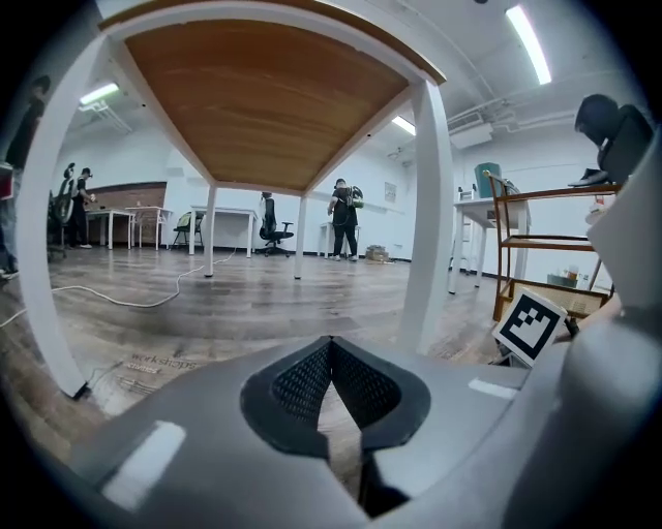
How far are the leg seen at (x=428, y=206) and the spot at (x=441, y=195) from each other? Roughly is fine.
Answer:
27 millimetres.
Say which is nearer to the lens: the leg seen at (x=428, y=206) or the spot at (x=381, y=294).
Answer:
The leg seen at (x=428, y=206).
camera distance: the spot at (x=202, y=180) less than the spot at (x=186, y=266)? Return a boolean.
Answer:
False
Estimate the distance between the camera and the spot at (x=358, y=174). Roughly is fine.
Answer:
3611 millimetres.
